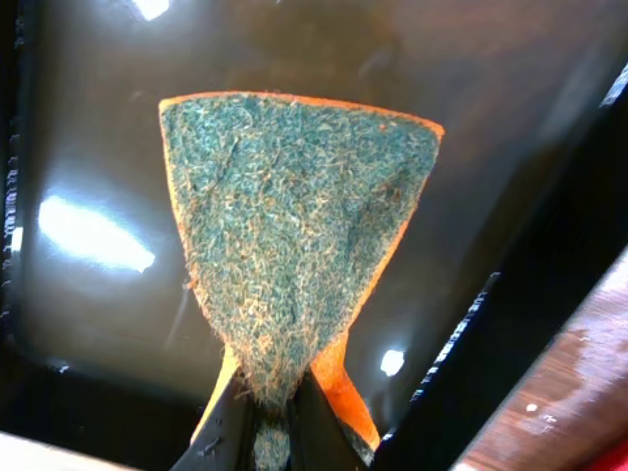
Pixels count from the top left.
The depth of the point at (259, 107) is 8cm.
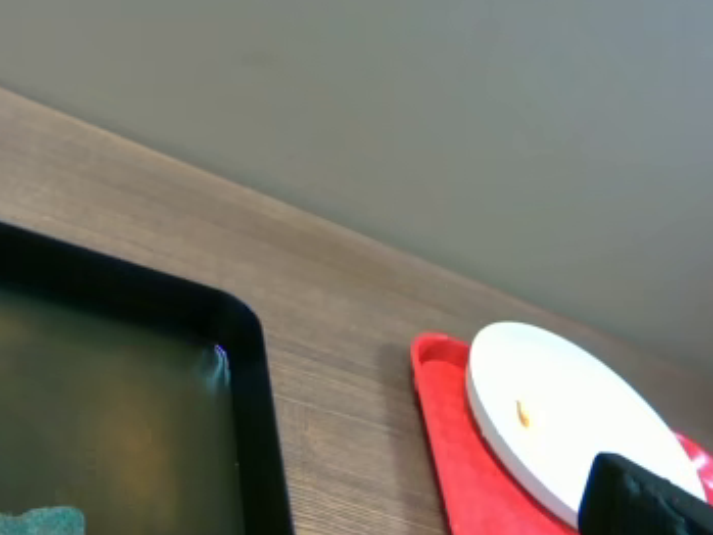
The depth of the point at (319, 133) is 60cm.
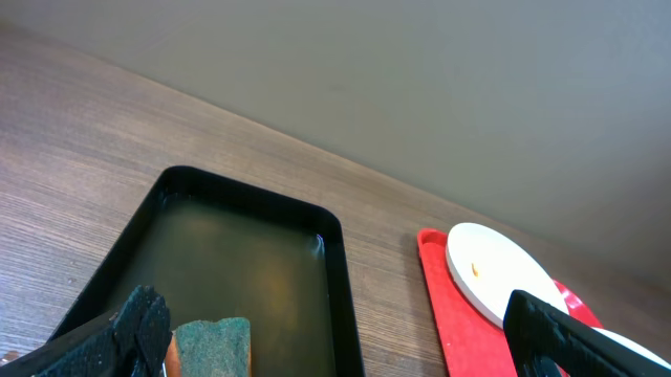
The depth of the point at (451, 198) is 68cm.
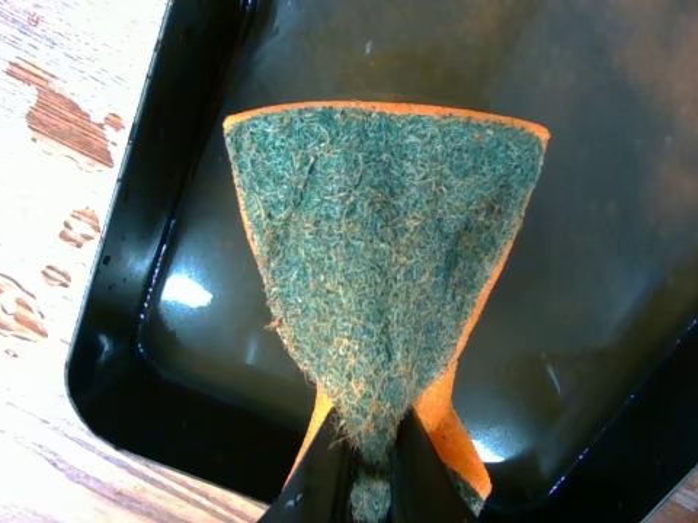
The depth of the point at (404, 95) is 14cm.
